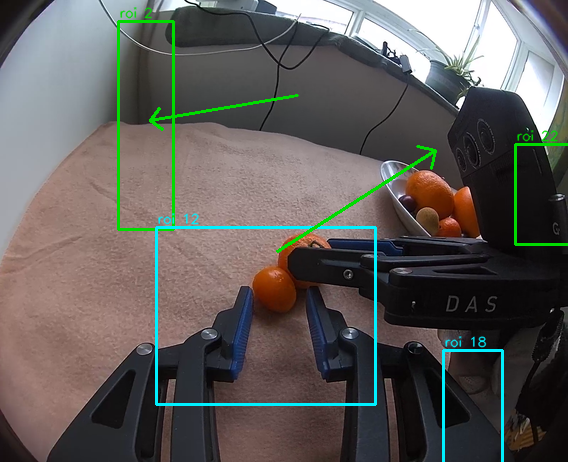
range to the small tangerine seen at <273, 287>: 12.2cm
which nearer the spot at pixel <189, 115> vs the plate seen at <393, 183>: The plate seen at <393, 183>
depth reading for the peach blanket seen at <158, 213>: 15.1cm
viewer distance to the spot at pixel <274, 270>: 12.9cm
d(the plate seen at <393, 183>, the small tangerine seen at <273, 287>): 22.9cm
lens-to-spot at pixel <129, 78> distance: 24.1cm
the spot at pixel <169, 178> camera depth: 17.7cm
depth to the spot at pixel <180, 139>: 22.2cm
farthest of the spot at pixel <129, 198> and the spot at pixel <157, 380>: The spot at pixel <129, 198>
